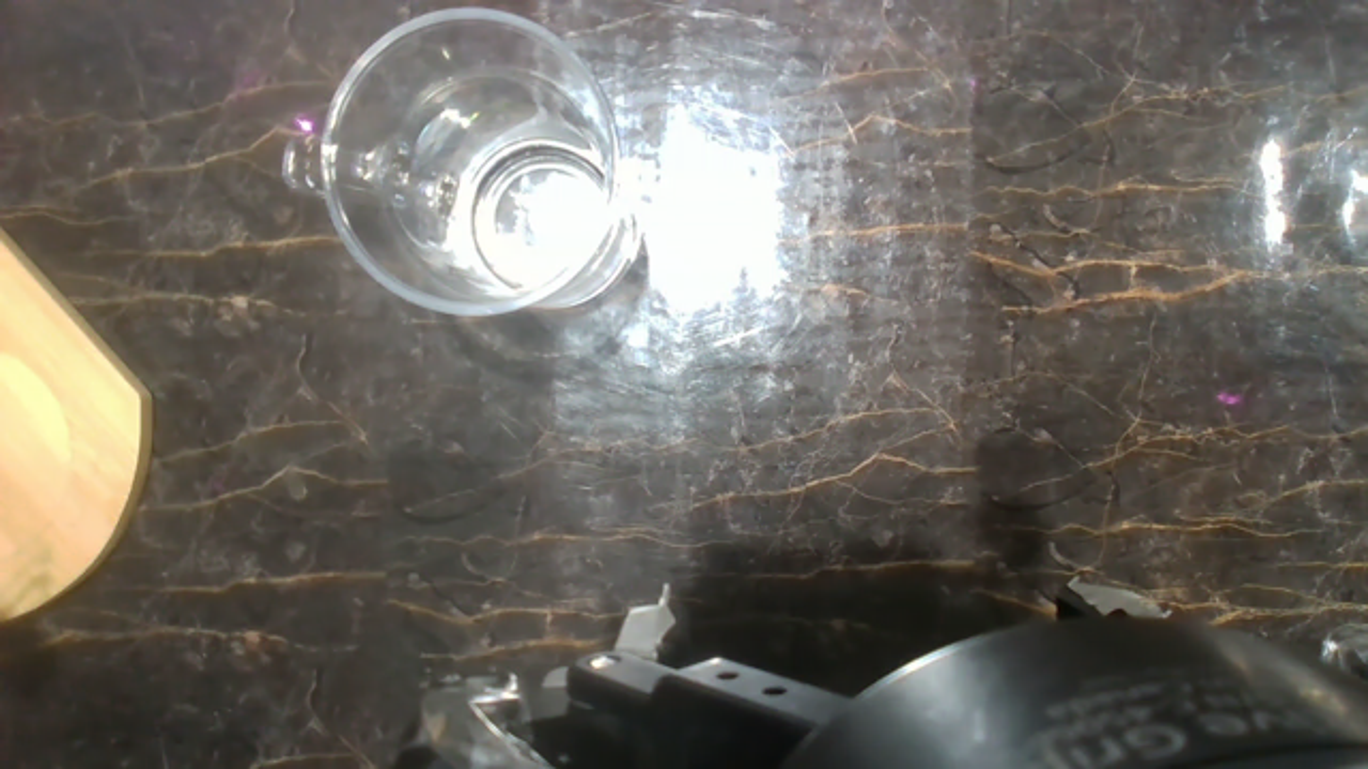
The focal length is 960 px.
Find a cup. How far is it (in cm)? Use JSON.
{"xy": [458, 161], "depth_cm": 42.0}
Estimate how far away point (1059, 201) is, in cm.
42.0
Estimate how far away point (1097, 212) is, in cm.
42.0
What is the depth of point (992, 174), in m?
0.420
